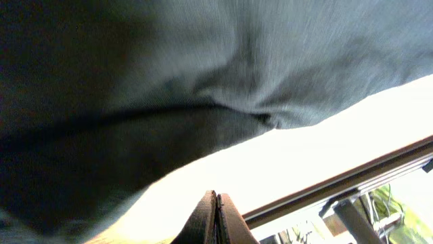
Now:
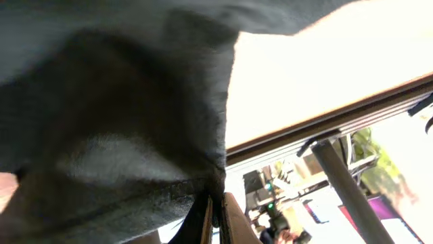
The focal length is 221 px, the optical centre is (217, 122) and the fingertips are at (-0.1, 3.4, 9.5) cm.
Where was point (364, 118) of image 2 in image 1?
[380, 176]
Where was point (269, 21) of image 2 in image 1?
[298, 119]
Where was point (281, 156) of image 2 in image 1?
[302, 217]
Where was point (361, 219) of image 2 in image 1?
out of view
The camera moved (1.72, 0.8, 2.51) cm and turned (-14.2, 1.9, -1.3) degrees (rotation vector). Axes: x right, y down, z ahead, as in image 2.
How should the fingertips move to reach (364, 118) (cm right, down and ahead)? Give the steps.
Same point in image 1: (380, 176)
Lens distortion: small
Without the rotation = (380, 176) rotated by (14.2, -1.9, 1.3) degrees = (364, 123)
Parallax in y = 123 - 118 = 5 px, too small to triangulate
Depth ≈ 26.2 cm
Right of the camera ≈ 17.7 cm
Down from the camera ≈ -0.5 cm
Offset = (right, down, depth) - fingertips = (17.7, -0.5, 26.2) - (-0.1, 3.4, 9.5) = (17.8, -3.9, 16.7) cm
Is that point where the fingertips would close? no
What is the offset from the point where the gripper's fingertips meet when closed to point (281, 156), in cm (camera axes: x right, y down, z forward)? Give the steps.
Same point in image 1: (302, 217)
Lens distortion: small
Without the rotation = (302, 217) rotated by (14.2, -1.9, 1.3) degrees = (287, 158)
Parallax in x = 287 - 281 = 6 px, too small to triangulate
Depth ≈ 27.4 cm
Right of the camera = (x - centre x) × depth / focal length = (281 - 217) × 27.4 / 221 = 7.9 cm
Down from the camera = (y - centre y) × depth / focal length = (156 - 122) × 27.4 / 221 = 4.2 cm
Offset = (right, down, depth) - fingertips = (7.9, 4.2, 27.4) - (-0.1, 3.4, 9.5) = (8.0, 0.8, 17.9) cm
Is that point where the fingertips would close? no
